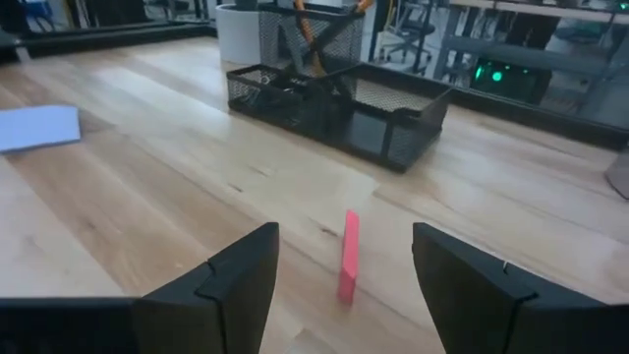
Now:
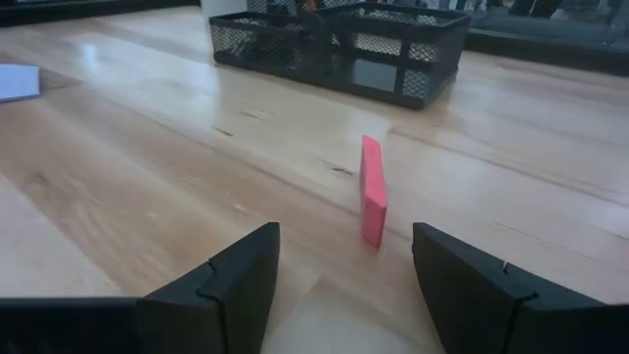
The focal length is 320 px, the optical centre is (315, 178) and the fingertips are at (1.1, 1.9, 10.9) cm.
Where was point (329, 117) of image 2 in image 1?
[324, 177]
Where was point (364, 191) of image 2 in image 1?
[342, 260]
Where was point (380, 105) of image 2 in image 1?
[369, 166]
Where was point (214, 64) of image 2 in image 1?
[229, 112]
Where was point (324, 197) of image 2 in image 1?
[312, 256]
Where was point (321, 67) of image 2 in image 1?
[321, 125]
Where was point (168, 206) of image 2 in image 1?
[192, 258]
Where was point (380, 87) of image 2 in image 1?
[370, 149]
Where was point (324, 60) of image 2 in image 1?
[324, 118]
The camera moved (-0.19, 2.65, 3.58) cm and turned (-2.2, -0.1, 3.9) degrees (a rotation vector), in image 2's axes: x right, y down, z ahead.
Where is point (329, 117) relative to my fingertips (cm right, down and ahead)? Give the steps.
In image 1: (324, 177)
Lens distortion: small
Without the rotation = (324, 177) rotated by (2.2, 0.1, -3.9) degrees = (324, 164)
Shift in y = 164 - 117 = 47 px
Pixels from centre = 164 - 178 = -14 px
Depth = (focal length * move down - pixels from centre * move ahead) / shift = (320 * 2.65 - (-14) * 3.58) / 47 = (848 - (-50.12)) / 47 = 898.12 / 47 = 19.1 cm
Right of the camera = (x - centre x) * depth / focal length = (329 - 315) * 19.1 / 320 = 0.8 cm
Down from the camera = (y - centre y) * depth / focal length = (117 - 178) * 19.1 / 320 = -3.6 cm
Offset = (right, down, depth) - fingertips = (0.8, -3.6, 19.1) - (1.1, 1.9, 10.9) = (-0.3, -5.5, 8.2) cm
Is that point where the fingertips would close? no
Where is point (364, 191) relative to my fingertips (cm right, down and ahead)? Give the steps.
In image 1: (342, 260)
Lens distortion: small
Without the rotation = (342, 260) rotated by (2.2, 0.1, -3.9) degrees = (347, 245)
Shift in y = 245 - 191 = 54 px
Pixels from centre = 245 - 178 = 67 px
Depth = (focal length * move down - pixels from centre * move ahead) / shift = (320 * 2.65 - 67 * 3.58) / 54 = (848 - 239.86) / 54 = 608.14 / 54 = 11.3 cm
Right of the camera = (x - centre x) * depth / focal length = (364 - 315) * 11.3 / 320 = 1.7 cm
Down from the camera = (y - centre y) * depth / focal length = (191 - 178) * 11.3 / 320 = 0.5 cm
Offset = (right, down, depth) - fingertips = (1.7, 0.5, 11.3) - (1.1, 1.9, 10.9) = (0.6, -1.4, 0.4) cm
Is that point where the fingertips would close? maybe
